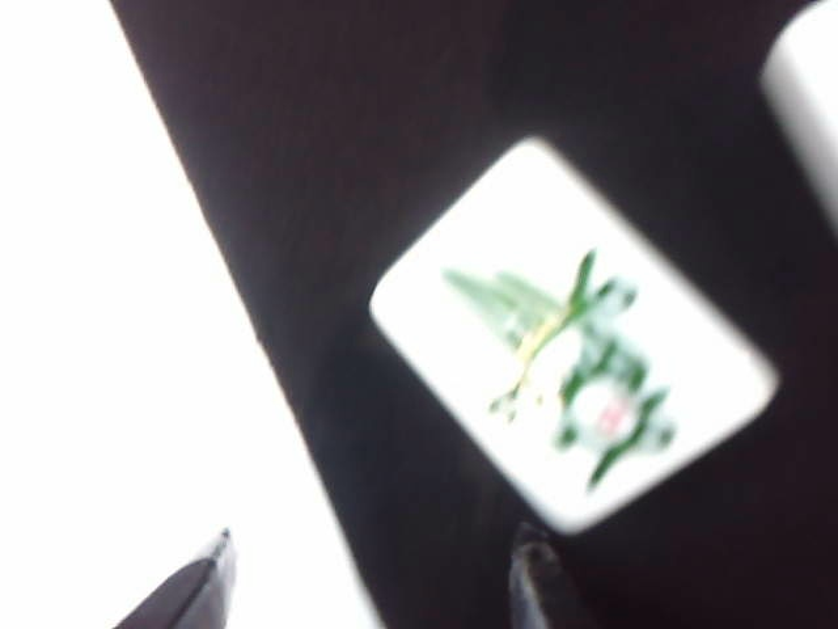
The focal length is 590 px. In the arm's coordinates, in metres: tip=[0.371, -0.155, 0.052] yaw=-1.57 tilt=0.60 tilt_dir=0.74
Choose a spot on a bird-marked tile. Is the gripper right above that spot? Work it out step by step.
Bird-marked tile: pixel (572, 336)
Going straight down, the gripper lands at: (414, 518)
Error right in the picture ~ 0.032 m
Error up in the picture ~ 0.038 m
Picture right, in the arm's axes = (cos(yaw), sin(yaw)) = (cos(-1.57), sin(-1.57)) = (0.001, -1.000)
Picture up, in the arm's axes = (-sin(yaw), cos(yaw)) = (1.000, 0.001)
Move = error right * picture right + error up * picture up = 0.032 * (0.001, -1.000) + 0.038 * (1.000, 0.001) = (0.038, -0.032) m
Target = tip + move = (0.371, -0.155) + (0.038, -0.032) = (0.409, -0.187) m
Distance to move = sqrt(0.038**2 + (-0.032)**2) = 0.050 m
Lined up (within 0.02 m)? 0.050 >= 0.02, so no
